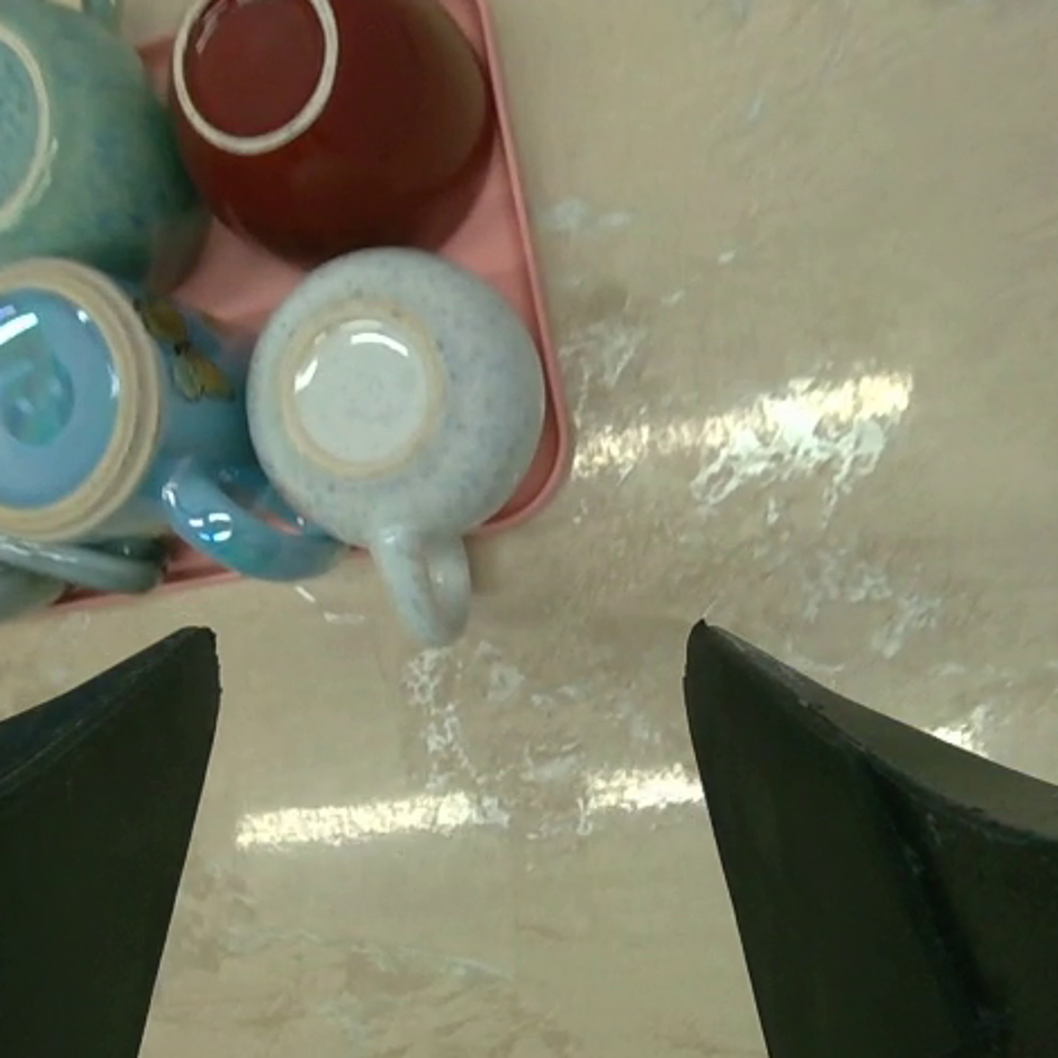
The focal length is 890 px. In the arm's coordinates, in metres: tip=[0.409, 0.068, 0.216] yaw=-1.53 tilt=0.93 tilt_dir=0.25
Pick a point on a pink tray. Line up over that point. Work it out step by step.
Pink tray: at (237, 284)
Where the gripper would land: (589, 599)
Gap right in the picture ≈ -0.140 m
Gap up in the picture ≈ 0.127 m
Picture right, in the arm's axes = (cos(yaw), sin(yaw)) = (cos(-1.53), sin(-1.53)) = (0.041, -0.999)
Picture up, in the arm's axes = (-sin(yaw), cos(yaw)) = (0.999, 0.041)
Move = gap right * picture right + gap up * picture up = -0.140 * (0.041, -0.999) + 0.127 * (0.999, 0.041) = (0.121, 0.145) m
New position = tip + move = (0.409, 0.068) + (0.121, 0.145) = (0.530, 0.213) m
Length of the move = sqrt(0.121^2 + 0.145^2) = 0.189 m
Lined up before moving (within 0.02 m)? 0.189 >= 0.02, so no
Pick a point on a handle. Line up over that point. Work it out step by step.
Handle: at (422, 570)
Where the gripper would land: (589, 599)
Gap right in the picture ≈ -0.044 m
Gap up in the picture ≈ 0.012 m
Picture right, in the arm's axes = (cos(yaw), sin(yaw)) = (cos(-1.53), sin(-1.53)) = (0.041, -0.999)
Picture up, in the arm's axes = (-sin(yaw), cos(yaw)) = (0.999, 0.041)
Move = gap right * picture right + gap up * picture up = -0.044 * (0.041, -0.999) + 0.012 * (0.999, 0.041) = (0.010, 0.044) m
New position = tip + move = (0.409, 0.068) + (0.010, 0.044) = (0.419, 0.112) m
Length of the move = sqrt(0.010^2 + 0.044^2) = 0.045 m
Lined up before moving (within 0.02 m)? 0.045 >= 0.02, so no
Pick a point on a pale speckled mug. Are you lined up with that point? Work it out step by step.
Pale speckled mug: at (397, 374)
Where the gripper would land: (589, 599)
Gap right in the picture ≈ -0.043 m
Gap up in the picture ≈ 0.068 m
Picture right, in the arm's axes = (cos(yaw), sin(yaw)) = (cos(-1.53), sin(-1.53)) = (0.041, -0.999)
Picture up, in the arm's axes = (-sin(yaw), cos(yaw)) = (0.999, 0.041)
Move = gap right * picture right + gap up * picture up = -0.043 * (0.041, -0.999) + 0.068 * (0.999, 0.041) = (0.066, 0.046) m
New position = tip + move = (0.409, 0.068) + (0.066, 0.046) = (0.475, 0.114) m
Length of the move = sqrt(0.066^2 + 0.046^2) = 0.080 m
Lined up (within 0.02 m)? 0.080 >= 0.02, so no
